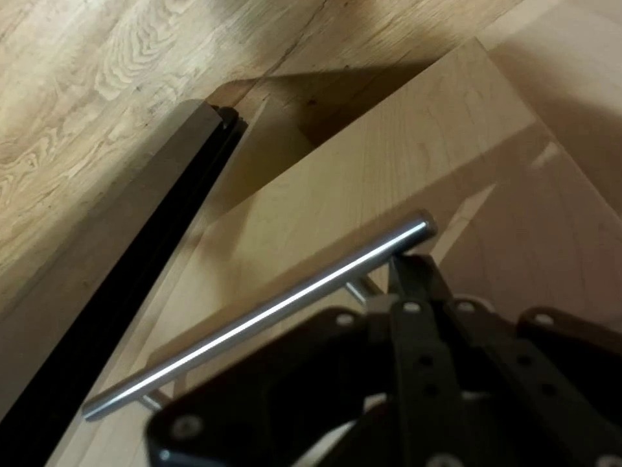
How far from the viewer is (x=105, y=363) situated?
0.356m

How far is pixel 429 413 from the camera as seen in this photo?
0.080m

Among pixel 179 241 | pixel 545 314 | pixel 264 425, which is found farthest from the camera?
pixel 179 241

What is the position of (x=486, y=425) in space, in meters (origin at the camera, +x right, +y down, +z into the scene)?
(0.032, 0.036, 0.087)

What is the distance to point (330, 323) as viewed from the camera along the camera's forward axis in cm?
11.8

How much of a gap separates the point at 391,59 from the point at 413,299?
69.2cm

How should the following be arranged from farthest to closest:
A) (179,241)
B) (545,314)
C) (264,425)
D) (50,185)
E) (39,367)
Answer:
(50,185) > (179,241) > (39,367) > (545,314) > (264,425)

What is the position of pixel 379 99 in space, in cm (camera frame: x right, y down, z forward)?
(11.4, -22.3, 79.1)

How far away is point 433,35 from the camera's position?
0.723 metres

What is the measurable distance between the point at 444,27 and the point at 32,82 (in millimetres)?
700

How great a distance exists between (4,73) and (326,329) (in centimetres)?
94.5

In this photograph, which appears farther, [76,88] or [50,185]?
[50,185]

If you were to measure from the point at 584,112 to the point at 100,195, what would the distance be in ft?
1.473

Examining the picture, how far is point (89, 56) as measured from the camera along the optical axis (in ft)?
2.636

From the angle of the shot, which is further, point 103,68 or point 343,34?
point 103,68

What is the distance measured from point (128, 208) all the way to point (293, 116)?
40.3cm

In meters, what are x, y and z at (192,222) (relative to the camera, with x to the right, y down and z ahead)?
(-0.120, -0.011, 0.486)

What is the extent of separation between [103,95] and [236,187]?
426 mm

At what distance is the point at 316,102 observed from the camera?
803 millimetres

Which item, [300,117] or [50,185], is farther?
[50,185]

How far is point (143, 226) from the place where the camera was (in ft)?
1.639

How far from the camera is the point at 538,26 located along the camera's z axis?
0.519 meters

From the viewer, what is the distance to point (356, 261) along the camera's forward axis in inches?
6.72
